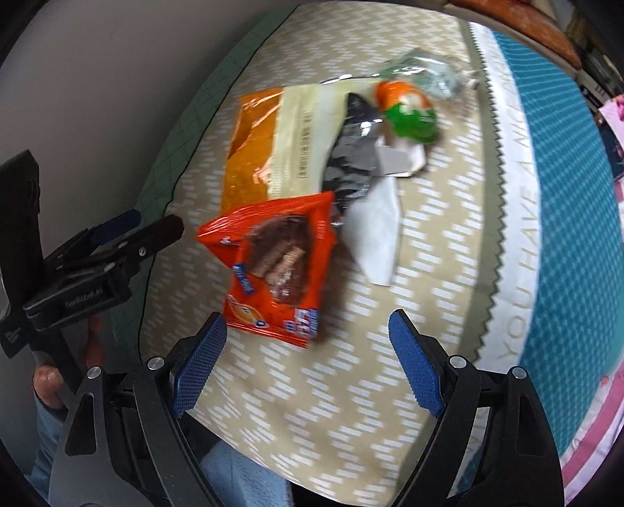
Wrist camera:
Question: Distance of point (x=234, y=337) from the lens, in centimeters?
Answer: 16.8 cm

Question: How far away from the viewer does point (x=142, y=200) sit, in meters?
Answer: 0.227 m

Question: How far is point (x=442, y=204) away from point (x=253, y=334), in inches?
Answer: 6.5 in

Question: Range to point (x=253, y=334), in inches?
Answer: 6.5 in

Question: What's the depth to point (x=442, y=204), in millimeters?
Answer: 149 mm

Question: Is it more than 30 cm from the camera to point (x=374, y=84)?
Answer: No

